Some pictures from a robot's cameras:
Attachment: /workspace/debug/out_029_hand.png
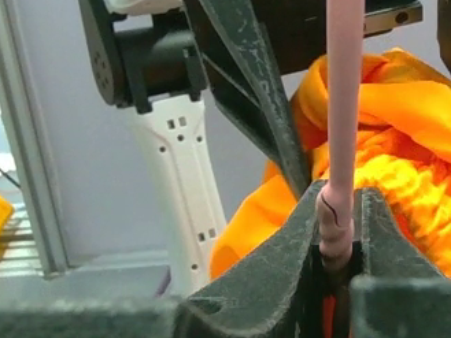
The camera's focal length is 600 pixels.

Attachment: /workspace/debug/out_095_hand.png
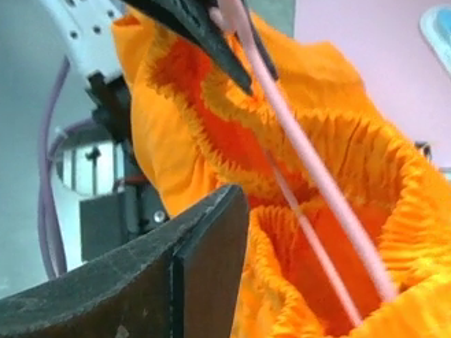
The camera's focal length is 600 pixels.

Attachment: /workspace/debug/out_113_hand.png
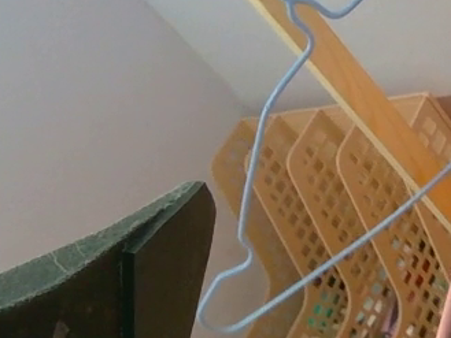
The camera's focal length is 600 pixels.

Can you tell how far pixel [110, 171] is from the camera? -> 28.9 in.
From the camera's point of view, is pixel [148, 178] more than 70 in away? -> No.
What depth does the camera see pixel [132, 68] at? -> I'd estimate 29.4 in.
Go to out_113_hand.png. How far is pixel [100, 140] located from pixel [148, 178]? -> 2.9 in
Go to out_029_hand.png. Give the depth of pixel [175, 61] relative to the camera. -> 21.3 in.
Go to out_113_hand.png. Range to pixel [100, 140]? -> I'd estimate 28.7 in.
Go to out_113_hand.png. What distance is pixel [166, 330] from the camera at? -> Approximately 4.9 in.
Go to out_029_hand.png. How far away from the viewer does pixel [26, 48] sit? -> It's about 31.5 in away.
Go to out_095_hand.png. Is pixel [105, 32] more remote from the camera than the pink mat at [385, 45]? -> No.
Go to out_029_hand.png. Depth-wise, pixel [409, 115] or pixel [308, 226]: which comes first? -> The closer one is pixel [308, 226].
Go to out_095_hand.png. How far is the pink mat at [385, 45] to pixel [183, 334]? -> Approximately 25.7 in.
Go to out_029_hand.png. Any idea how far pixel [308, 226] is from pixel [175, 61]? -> About 17.6 in.
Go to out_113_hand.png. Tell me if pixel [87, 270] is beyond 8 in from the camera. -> No.
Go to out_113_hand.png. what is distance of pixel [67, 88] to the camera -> It's 27.9 in away.
